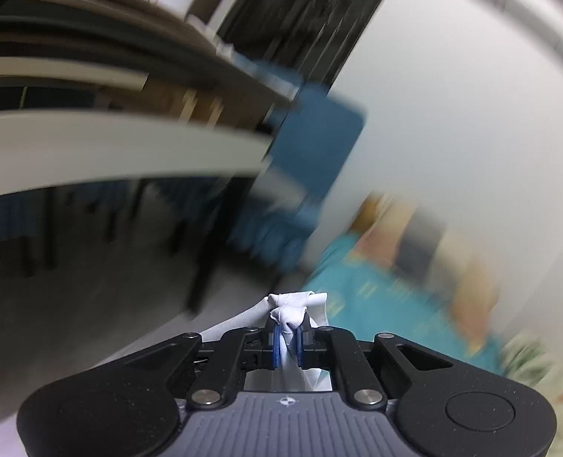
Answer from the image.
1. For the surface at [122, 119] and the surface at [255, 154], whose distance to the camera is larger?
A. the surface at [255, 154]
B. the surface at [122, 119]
A. the surface at [255, 154]
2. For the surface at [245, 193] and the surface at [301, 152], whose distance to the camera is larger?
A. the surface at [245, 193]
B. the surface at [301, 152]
B. the surface at [301, 152]
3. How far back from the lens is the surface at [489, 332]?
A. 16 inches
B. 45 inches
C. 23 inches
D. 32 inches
B. 45 inches
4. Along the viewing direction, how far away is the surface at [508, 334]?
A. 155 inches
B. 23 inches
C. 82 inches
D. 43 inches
D. 43 inches
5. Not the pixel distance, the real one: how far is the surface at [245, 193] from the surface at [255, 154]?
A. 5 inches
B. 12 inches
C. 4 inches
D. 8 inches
A. 5 inches
